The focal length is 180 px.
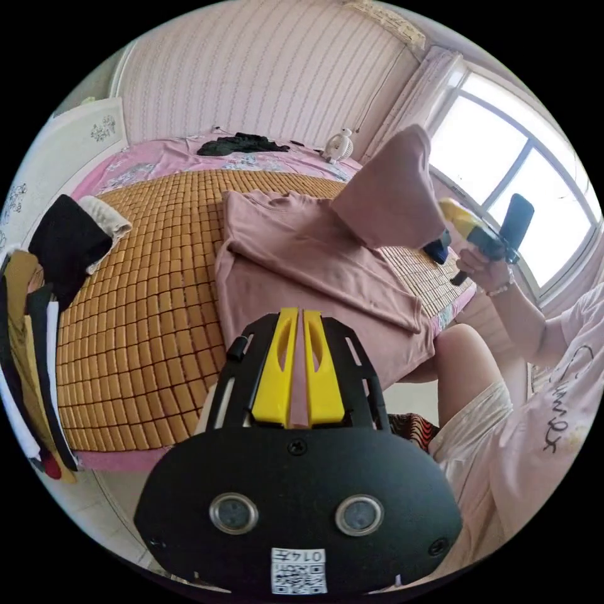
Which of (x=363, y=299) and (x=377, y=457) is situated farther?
(x=363, y=299)

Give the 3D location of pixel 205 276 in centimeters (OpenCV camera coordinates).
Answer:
(-21.2, -6.8, 34.7)

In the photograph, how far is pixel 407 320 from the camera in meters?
0.47

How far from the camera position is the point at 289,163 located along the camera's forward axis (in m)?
0.93

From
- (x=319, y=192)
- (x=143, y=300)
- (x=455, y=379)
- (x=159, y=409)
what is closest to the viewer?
(x=159, y=409)

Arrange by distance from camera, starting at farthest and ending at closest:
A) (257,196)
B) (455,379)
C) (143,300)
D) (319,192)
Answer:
(319,192) > (257,196) > (455,379) > (143,300)

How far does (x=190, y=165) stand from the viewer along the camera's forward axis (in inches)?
24.23

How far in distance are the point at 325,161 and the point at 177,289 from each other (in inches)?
62.07

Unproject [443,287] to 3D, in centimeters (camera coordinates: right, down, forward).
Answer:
(69.1, -10.2, 71.8)

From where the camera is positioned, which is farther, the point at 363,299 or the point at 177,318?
the point at 363,299

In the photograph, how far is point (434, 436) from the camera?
0.33 metres

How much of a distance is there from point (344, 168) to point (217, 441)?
1.83 m

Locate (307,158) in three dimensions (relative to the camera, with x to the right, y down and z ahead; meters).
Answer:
(0.030, -1.185, 1.115)

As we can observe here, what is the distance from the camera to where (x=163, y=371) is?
236mm

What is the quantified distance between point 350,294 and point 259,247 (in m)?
0.26

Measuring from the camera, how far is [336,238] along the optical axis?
56.4 centimetres

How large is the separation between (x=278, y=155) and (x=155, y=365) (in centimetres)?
139.3

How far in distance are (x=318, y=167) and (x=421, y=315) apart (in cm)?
118.2

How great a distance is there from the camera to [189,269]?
34.5 cm

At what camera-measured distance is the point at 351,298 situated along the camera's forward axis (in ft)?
1.42

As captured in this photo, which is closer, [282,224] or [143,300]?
[143,300]

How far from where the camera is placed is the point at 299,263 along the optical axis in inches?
17.31

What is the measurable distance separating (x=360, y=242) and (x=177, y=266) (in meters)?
0.57
